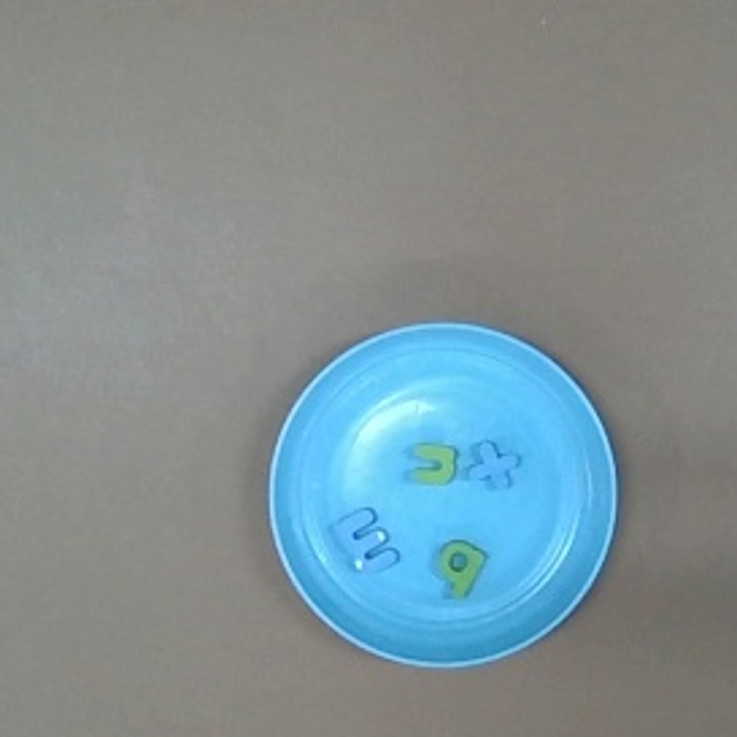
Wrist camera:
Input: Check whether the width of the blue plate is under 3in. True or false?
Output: False.
